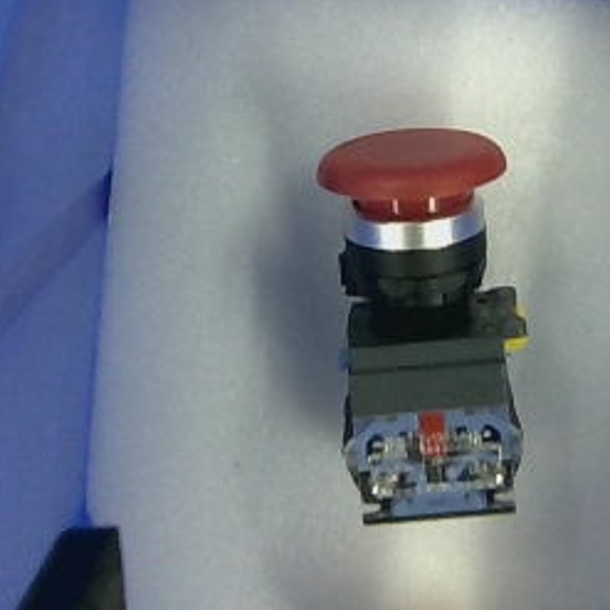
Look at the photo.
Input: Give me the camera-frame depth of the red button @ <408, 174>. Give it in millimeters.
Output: About 223 mm
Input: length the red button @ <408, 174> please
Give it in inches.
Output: About 1.4 in
